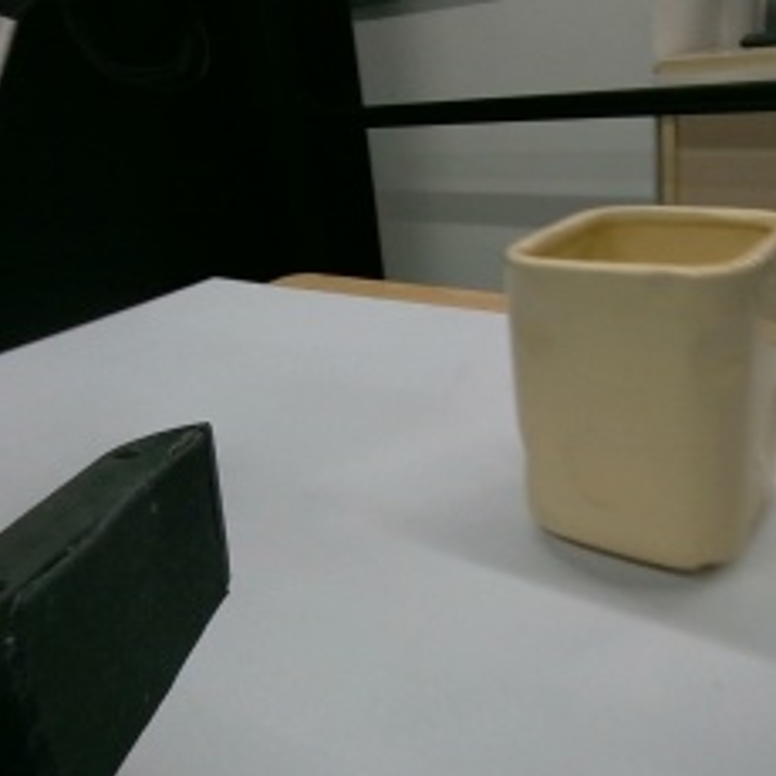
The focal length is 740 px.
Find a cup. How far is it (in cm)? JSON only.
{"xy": [649, 285], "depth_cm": 20.7}
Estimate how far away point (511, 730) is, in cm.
20.3
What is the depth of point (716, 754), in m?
0.190
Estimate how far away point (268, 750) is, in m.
0.204
